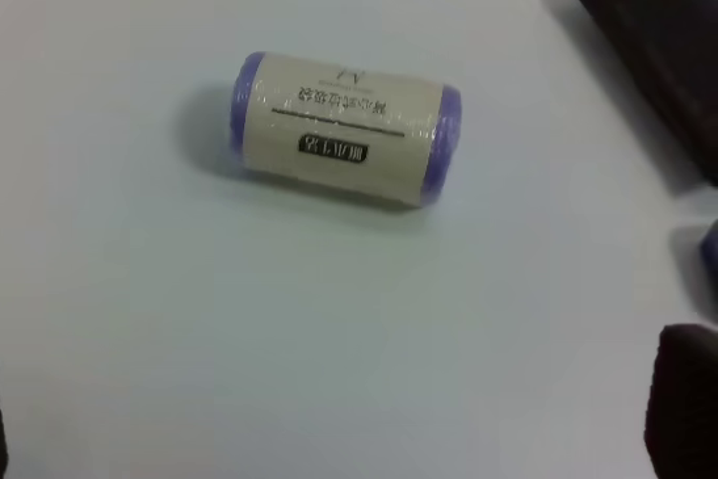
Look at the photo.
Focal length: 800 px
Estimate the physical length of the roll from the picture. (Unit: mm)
114

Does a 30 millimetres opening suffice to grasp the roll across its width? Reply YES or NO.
NO

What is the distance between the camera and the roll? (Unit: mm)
400

